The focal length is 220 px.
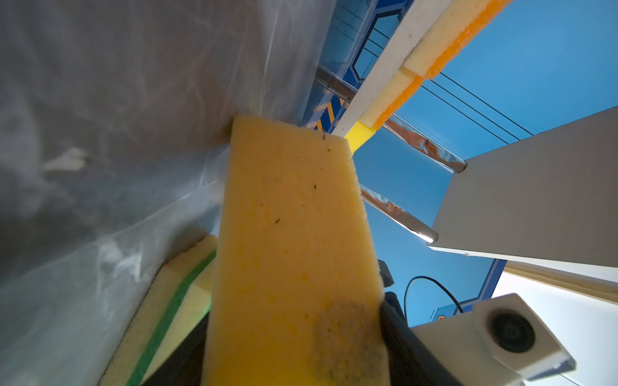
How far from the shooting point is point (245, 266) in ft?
0.245

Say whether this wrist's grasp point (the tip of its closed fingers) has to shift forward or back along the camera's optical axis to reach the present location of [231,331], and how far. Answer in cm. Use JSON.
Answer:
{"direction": "back", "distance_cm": 2.9}

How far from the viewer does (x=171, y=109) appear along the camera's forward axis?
0.068 meters

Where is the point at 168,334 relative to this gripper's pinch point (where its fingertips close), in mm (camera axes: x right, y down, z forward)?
(-75, 27, 30)

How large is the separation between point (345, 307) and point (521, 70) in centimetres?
69.8

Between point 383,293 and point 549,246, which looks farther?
point 549,246

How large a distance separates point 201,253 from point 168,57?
5.11 inches

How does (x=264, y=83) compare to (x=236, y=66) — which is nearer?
(x=236, y=66)

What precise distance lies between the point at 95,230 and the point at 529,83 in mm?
778

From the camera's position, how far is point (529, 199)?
0.308 m

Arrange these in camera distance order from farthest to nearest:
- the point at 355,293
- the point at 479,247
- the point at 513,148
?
the point at 513,148
the point at 479,247
the point at 355,293

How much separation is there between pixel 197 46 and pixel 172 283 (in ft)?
0.376

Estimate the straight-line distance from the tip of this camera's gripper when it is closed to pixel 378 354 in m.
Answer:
0.034

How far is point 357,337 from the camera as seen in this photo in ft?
0.237

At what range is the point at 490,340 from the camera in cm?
13.2

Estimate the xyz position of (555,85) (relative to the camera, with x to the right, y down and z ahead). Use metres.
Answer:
(0.562, -0.215, 0.479)

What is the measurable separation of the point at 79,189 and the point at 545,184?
1.515 feet

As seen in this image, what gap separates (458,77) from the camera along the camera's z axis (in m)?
0.583

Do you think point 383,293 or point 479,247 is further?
point 479,247

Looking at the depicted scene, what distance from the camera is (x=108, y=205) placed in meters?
0.065

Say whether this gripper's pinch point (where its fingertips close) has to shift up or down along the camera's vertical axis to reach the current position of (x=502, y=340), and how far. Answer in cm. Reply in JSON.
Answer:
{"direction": "down", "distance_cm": 3.4}

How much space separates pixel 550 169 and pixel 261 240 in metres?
0.428

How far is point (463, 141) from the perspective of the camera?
0.782 metres

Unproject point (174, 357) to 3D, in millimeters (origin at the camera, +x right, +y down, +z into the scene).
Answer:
(-38, 47, 64)

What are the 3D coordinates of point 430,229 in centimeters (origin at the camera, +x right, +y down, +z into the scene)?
(26.2, 7.7, 43.9)

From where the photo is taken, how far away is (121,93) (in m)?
0.050

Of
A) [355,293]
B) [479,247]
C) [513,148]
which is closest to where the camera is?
[355,293]
